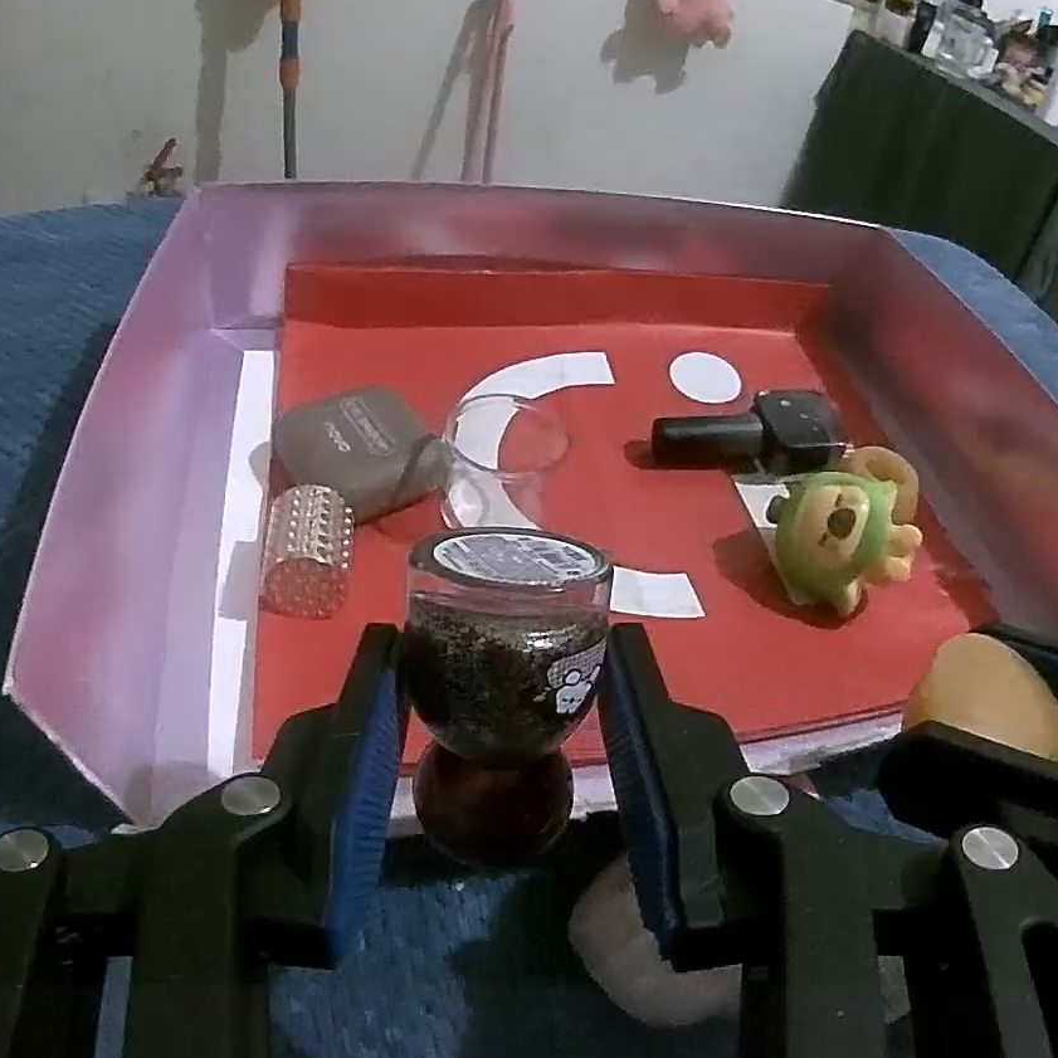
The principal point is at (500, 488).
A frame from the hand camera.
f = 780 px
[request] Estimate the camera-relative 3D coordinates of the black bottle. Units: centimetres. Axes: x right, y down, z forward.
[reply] [9.4, -0.7, 28.5]
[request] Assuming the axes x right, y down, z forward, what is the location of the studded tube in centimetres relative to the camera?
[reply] [-5.1, 2.6, 20.4]
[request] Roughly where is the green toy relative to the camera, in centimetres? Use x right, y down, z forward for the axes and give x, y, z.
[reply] [10.6, 2.8, 22.8]
